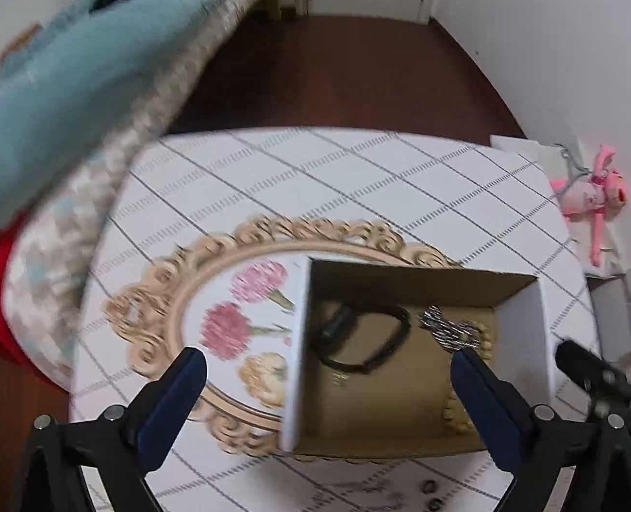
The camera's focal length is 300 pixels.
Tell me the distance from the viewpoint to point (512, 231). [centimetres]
27.7 centimetres
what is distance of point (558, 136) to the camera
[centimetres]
69.6 centimetres
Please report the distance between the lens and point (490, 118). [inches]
41.8 inches
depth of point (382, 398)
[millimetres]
208 millimetres
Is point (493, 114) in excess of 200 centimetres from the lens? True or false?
false
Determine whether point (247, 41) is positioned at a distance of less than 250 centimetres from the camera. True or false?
true
